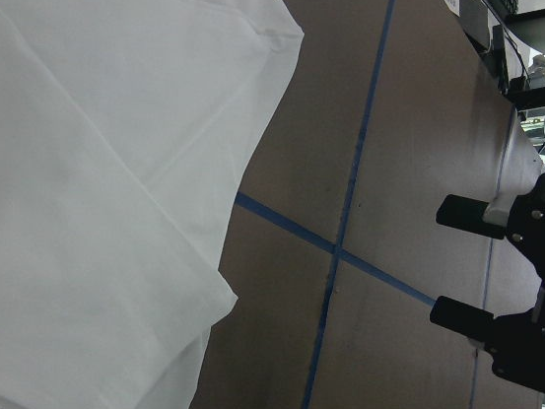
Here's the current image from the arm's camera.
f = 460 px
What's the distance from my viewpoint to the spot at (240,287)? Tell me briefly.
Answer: It's about 36.2 cm away.
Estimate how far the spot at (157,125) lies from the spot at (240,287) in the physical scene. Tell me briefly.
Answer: My estimate is 14.2 cm.
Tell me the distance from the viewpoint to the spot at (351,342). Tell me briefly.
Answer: Around 46.9 cm.
